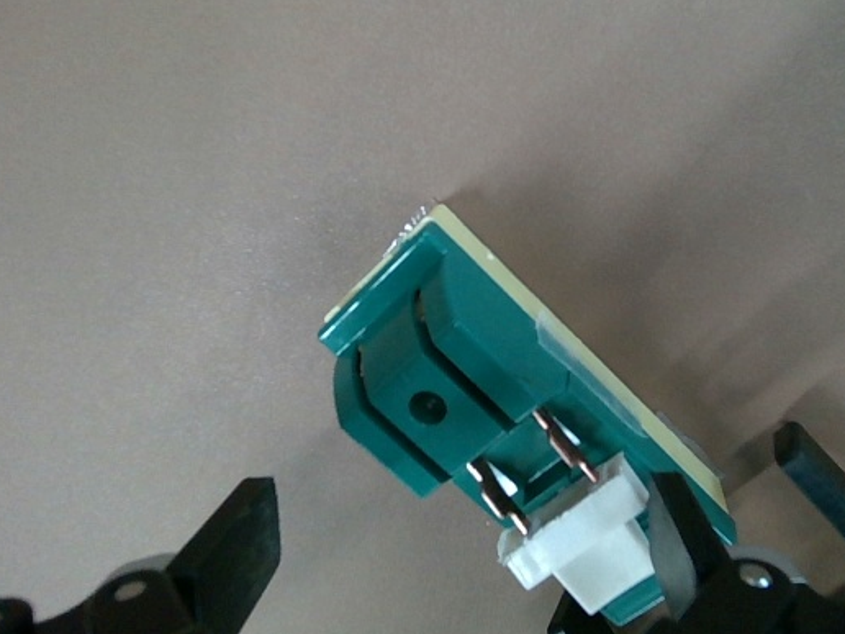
Q1. For alignment with the switch at (x=454, y=353), how should the TCP move sideways and vertically in the tool frame? Measure in cm. Number only. Use signs: + is right and up.
A1. (-0.1, 4.1)

Q2. How far does the white lever at (x=593, y=556) sit from the gripper fingertips? Measure in cm. Number only.
A2. 3.6

